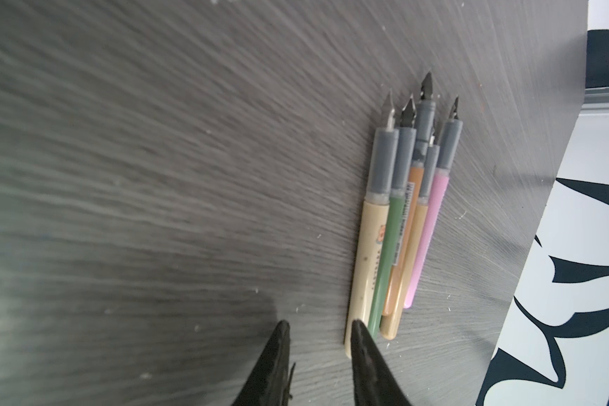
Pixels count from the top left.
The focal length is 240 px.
How deep is the cream pen at <365, 257> relative to the fingertips, in the gripper's pointing direction in cm? Number only.
2.7

I need to line up with the cream pen at <365, 257>. How far sideways in cm? Number only. Count left as positive.
-2.1

hmm, the uncapped thin pens at <402, 218>... left of my hand or right?
right

Relative to the claw's center line in the wrist camera, how far up or down is the cream pen at <365, 257> in cm? Number only. Count up as positive.
1.2

